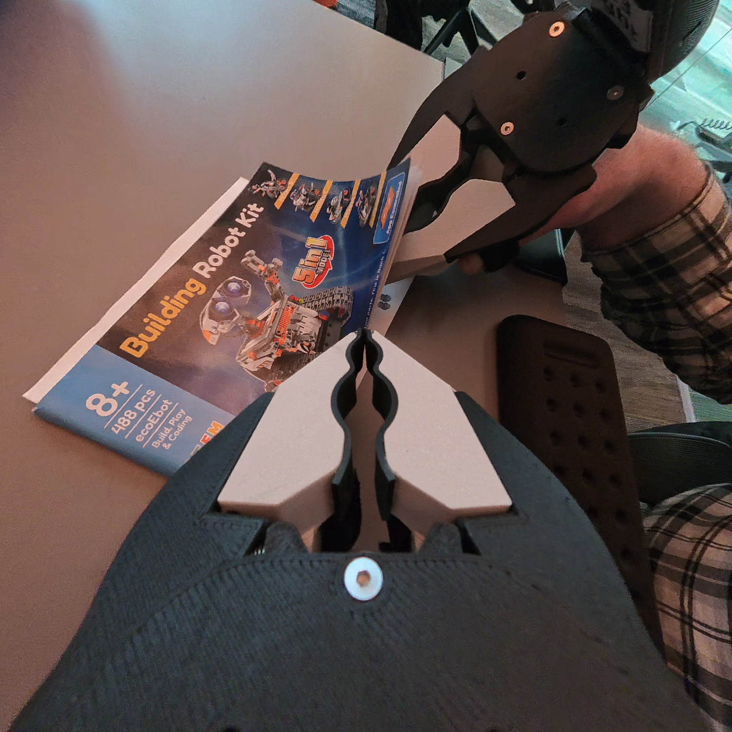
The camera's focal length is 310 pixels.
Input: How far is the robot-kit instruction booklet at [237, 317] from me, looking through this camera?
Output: 176 millimetres
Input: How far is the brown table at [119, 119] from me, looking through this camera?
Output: 192 millimetres
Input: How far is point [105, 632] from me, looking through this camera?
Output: 47 millimetres
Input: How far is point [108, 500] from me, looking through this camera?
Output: 138 millimetres
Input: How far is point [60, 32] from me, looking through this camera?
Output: 196 millimetres
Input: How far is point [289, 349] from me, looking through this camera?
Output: 178 millimetres
